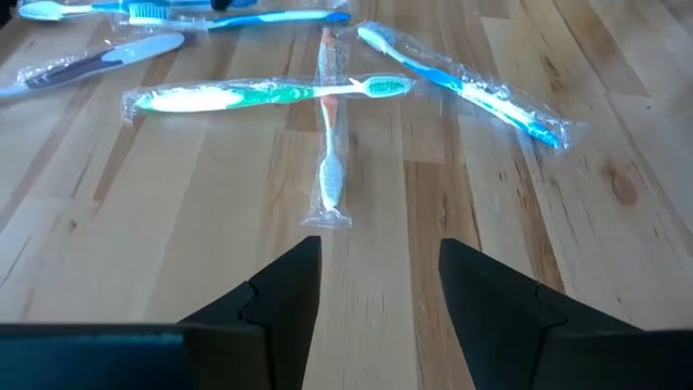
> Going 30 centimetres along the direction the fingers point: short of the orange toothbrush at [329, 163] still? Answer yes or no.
No.
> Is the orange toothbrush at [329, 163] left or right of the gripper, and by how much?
It comes to 2.2 centimetres left.
